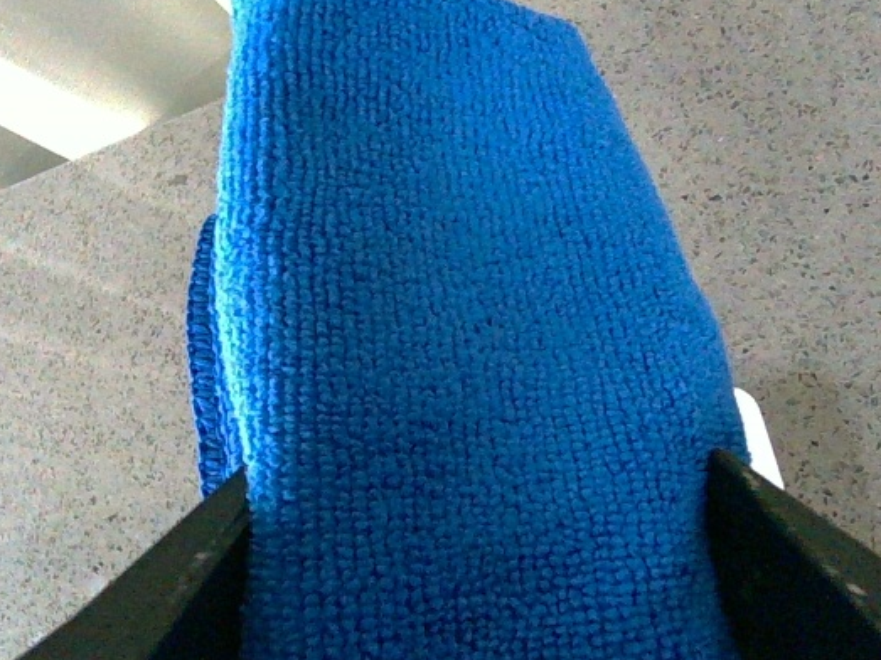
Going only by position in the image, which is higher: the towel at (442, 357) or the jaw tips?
The towel at (442, 357).
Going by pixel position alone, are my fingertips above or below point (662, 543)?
Above.
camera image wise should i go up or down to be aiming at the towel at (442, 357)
Up.
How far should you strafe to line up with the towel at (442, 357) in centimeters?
Left: 0.6 centimetres.
